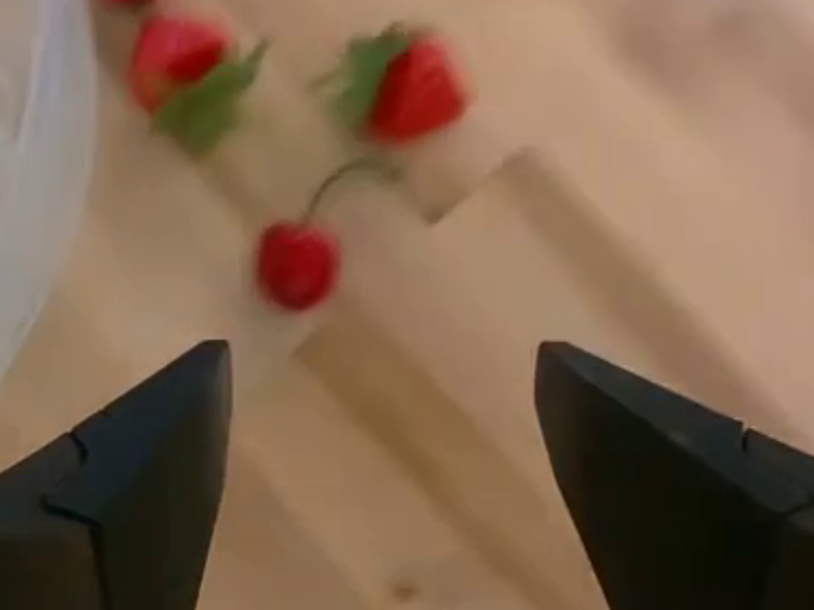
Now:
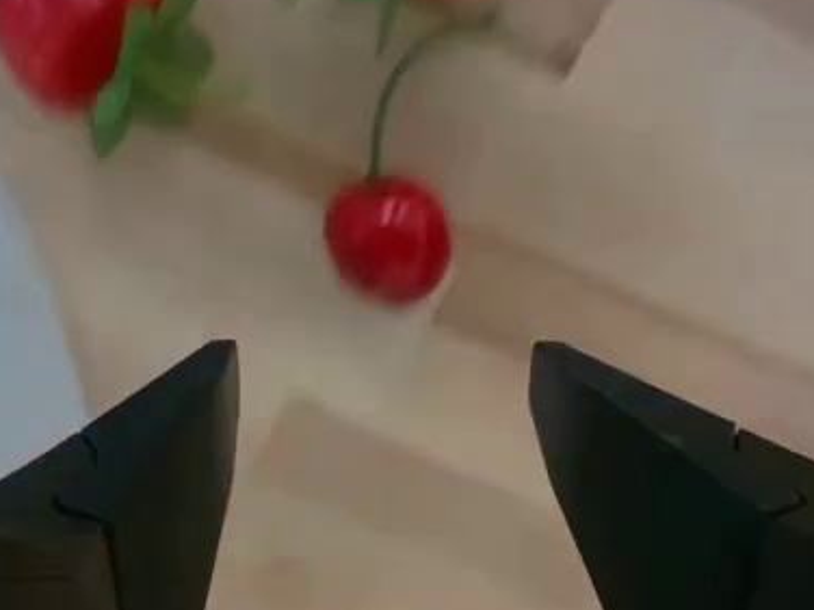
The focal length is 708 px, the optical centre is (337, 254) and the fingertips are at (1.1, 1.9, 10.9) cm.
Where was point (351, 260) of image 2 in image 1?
[268, 266]
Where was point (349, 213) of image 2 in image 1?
[282, 228]
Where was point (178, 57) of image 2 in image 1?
[216, 114]
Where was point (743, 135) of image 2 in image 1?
[522, 306]
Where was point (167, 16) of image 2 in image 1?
[212, 84]
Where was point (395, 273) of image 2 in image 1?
[296, 279]
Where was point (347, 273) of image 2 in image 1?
[260, 276]
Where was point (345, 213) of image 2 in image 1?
[278, 235]
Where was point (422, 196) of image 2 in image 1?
[326, 246]
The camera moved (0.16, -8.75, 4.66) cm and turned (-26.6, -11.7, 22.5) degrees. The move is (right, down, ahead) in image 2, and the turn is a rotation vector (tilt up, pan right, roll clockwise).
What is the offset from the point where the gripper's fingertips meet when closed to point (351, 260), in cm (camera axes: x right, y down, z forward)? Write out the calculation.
In image 1: (268, 266)
Lens distortion: small
Corrected for the turn = (268, 266) rotated by (26.6, 11.7, -22.5) degrees = (353, -78)
Shift in y = -78 - 260 = -338 px
Pixels from centre = -78 - 254 = -332 px
Depth = (focal length * move down - pixels from centre * move ahead) / shift = (708 * (-8.75) - (-332) * 4.66) / (-338) = (-6195 - (-1547.12)) / (-338) = -4647.88 / (-338) = 13.8 cm
Right of the camera = (x - centre x) * depth / focal length = (351 - 337) * 13.8 / 708 = 0.3 cm
Down from the camera = (y - centre y) * depth / focal length = (260 - 254) * 13.8 / 708 = 0.1 cm
From the fingertips = (right, down, depth) - fingertips = (0.3, 0.1, 13.8) - (1.1, 1.9, 10.9) = (-0.8, -1.8, 2.9) cm
Would the fingertips close on that exact spot? no
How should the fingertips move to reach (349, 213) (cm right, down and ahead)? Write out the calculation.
In image 1: (282, 228)
Lens distortion: small
Corrected for the turn = (282, 228) rotated by (26.6, 11.7, -22.5) degrees = (351, -129)
Shift in y = -129 - 213 = -342 px
Pixels from centre = -129 - 254 = -383 px
Depth = (focal length * move down - pixels from centre * move ahead) / shift = (708 * (-8.75) - (-383) * 4.66) / (-342) = (-6195 - (-1784.78)) / (-342) = -4410.22 / (-342) = 12.9 cm
Right of the camera = (x - centre x) * depth / focal length = (349 - 337) * 12.9 / 708 = 0.2 cm
Down from the camera = (y - centre y) * depth / focal length = (213 - 254) * 12.9 / 708 = -0.7 cm
From the fingertips = (right, down, depth) - fingertips = (0.2, -0.7, 12.9) - (1.1, 1.9, 10.9) = (-0.9, -2.6, 2.0) cm
Would the fingertips close on that exact spot? no
